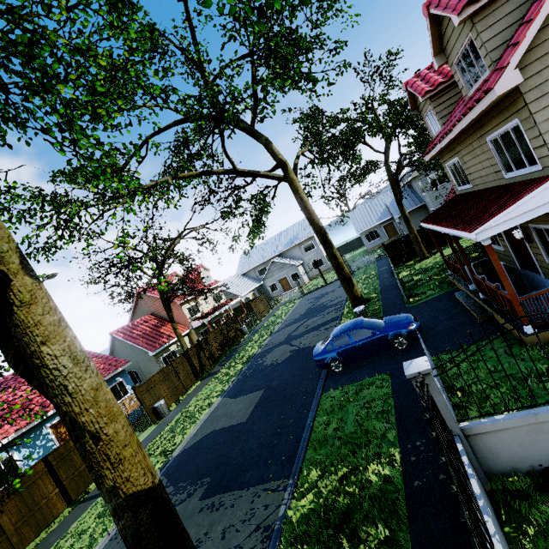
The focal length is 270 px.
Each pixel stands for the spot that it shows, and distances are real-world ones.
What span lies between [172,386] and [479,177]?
20641mm

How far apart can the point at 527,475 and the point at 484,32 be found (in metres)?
9.37

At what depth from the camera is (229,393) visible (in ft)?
52.0

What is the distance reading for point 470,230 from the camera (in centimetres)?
724

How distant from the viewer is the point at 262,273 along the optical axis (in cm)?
4681

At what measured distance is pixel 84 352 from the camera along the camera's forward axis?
2.92 meters

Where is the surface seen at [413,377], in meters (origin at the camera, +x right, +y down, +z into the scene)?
(2.43, 1.80, 4.79)

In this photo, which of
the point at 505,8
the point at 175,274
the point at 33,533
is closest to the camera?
the point at 505,8

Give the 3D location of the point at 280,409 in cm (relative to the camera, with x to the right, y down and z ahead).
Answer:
(23, 552, 1121)

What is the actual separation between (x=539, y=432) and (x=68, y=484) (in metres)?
17.2

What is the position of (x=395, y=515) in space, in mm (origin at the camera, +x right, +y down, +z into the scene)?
(2289, 4537, 5176)

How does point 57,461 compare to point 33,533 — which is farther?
point 57,461

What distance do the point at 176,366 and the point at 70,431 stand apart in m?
18.8

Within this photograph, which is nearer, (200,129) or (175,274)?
(200,129)

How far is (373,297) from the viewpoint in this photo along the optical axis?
19.0m

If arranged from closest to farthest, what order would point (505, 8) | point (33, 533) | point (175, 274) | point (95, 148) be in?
point (95, 148)
point (505, 8)
point (33, 533)
point (175, 274)

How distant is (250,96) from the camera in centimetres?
1171

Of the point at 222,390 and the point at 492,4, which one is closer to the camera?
the point at 492,4

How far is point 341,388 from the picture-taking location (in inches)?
407

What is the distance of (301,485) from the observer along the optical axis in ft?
22.8

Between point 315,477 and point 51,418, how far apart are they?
17783 mm

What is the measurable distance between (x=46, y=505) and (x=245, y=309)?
27.6m

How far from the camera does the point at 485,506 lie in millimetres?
3590
